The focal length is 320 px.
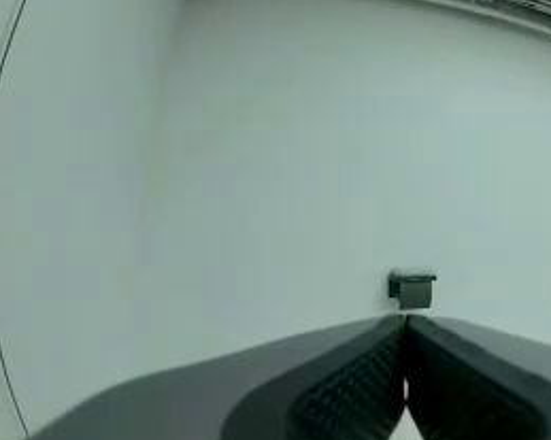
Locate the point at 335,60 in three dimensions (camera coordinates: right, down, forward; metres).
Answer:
(0.239, -0.735, 1.362)

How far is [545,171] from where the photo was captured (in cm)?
116.5

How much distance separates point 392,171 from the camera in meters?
1.28

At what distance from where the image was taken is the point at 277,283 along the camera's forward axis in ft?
4.30

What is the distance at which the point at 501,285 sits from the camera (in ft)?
3.83

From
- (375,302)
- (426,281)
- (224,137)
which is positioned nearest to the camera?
(426,281)

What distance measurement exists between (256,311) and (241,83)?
37.79 inches

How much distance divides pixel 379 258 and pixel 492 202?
580mm

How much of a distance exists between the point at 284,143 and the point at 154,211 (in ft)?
1.99

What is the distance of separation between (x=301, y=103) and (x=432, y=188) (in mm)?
693

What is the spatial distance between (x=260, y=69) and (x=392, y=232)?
93.9 cm

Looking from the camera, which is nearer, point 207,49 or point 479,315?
point 479,315

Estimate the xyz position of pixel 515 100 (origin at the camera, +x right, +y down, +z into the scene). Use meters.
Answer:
(1.173, -0.586, 1.214)

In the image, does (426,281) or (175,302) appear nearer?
(426,281)

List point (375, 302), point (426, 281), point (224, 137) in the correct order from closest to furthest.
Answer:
point (426, 281) < point (375, 302) < point (224, 137)

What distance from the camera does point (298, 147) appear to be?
1345 millimetres

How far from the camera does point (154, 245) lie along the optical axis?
4.571 ft

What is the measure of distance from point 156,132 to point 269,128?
500 millimetres

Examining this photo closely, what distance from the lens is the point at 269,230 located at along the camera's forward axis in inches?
52.42

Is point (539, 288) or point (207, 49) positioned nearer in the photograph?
point (539, 288)

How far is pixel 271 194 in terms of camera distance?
1.34 meters

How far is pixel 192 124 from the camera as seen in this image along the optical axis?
1.42 m

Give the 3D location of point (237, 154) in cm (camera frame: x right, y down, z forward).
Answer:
(-16.5, -27.0, 137.9)
